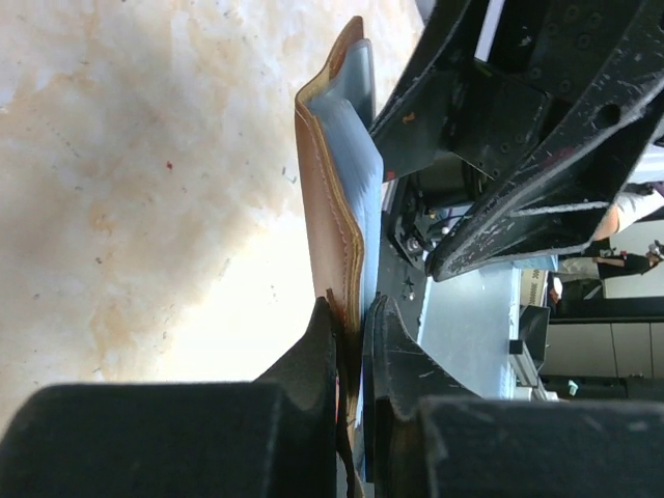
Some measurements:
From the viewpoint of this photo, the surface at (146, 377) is 8.5in away.
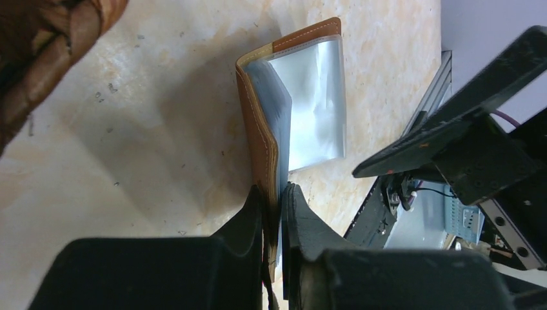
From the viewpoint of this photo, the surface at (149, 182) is 5.8in away.
